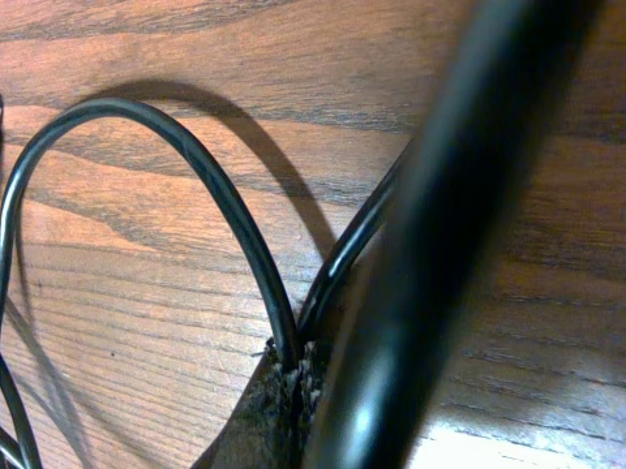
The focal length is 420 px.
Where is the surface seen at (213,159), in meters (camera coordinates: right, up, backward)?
(-0.021, 0.016, -0.087)

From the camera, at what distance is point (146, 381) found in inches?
5.01

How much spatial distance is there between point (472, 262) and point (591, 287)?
1.8cm

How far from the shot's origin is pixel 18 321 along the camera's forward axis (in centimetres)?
15.3

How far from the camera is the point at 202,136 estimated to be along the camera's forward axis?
0.305ft

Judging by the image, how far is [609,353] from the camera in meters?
0.07

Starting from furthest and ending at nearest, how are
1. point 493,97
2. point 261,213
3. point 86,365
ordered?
point 86,365
point 261,213
point 493,97

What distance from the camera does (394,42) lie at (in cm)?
7.1

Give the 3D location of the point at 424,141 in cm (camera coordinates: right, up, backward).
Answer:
(1.8, 1.5, -6.9)

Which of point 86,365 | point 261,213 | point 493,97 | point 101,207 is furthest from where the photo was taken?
point 86,365

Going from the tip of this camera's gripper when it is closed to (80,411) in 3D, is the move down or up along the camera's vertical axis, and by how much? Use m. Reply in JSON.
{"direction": "down", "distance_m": 0.031}

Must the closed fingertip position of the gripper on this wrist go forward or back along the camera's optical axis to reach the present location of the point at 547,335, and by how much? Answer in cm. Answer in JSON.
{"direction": "back", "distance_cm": 2.2}

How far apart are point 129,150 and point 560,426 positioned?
0.11m

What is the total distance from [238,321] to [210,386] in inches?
0.99

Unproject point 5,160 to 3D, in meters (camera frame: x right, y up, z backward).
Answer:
(-0.098, 0.024, -0.129)

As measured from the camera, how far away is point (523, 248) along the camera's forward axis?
7.1 centimetres

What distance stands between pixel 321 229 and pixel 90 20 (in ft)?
0.25

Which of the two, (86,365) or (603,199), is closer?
(603,199)

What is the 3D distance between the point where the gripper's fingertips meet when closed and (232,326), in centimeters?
2.1

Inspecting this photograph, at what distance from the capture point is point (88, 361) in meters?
0.14

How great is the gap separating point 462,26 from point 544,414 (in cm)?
6.8

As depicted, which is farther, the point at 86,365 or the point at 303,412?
the point at 86,365

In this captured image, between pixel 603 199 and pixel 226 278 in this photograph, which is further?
pixel 226 278

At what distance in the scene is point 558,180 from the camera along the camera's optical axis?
0.07 metres

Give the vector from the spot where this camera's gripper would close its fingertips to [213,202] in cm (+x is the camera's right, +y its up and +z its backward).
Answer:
(-1.8, 4.2, -0.2)

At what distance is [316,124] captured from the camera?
3.17 inches

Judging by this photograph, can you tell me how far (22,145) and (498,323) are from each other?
0.14 metres
